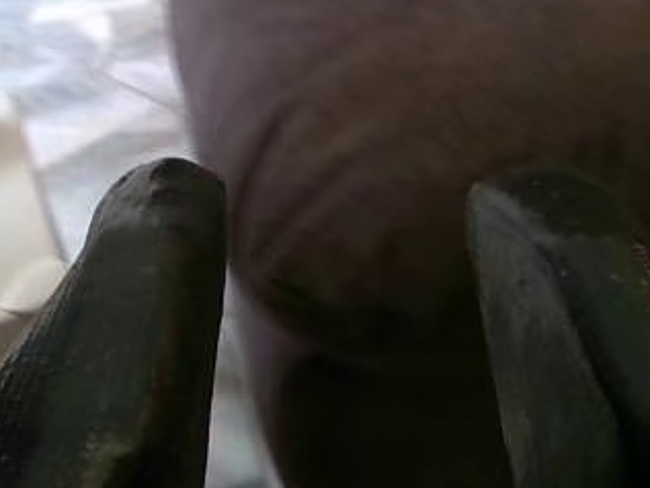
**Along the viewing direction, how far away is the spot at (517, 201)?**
8.7 cm

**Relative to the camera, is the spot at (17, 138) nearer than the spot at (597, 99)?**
no

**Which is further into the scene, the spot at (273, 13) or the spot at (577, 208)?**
the spot at (273, 13)

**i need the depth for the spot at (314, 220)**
24.9 cm

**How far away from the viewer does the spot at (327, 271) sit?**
24.8 cm

